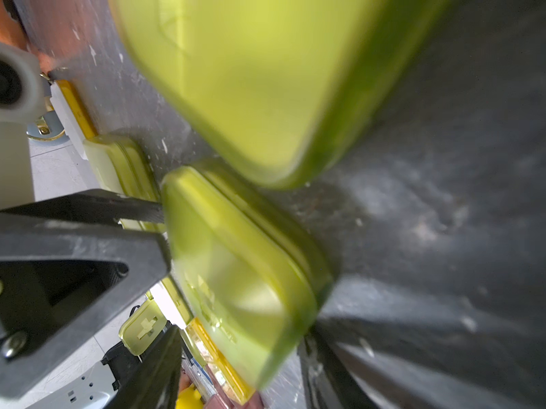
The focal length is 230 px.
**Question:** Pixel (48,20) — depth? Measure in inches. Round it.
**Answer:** Approx. 7 inches.

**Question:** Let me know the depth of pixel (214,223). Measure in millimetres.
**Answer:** Approx. 73 millimetres.

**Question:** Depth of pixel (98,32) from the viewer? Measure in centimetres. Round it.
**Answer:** Approx. 11 centimetres.

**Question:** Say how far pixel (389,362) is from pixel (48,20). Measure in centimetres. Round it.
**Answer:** Approx. 30 centimetres.

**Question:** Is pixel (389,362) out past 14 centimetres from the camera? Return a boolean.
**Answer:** False

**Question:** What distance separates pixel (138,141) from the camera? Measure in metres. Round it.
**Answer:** Approx. 0.14 metres.

